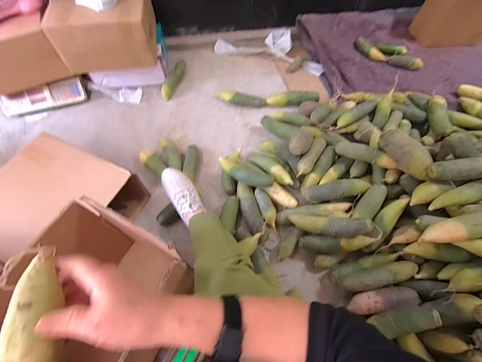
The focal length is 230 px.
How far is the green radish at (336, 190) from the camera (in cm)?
78.0
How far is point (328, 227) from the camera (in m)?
0.677
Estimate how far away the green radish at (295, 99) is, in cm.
106.4
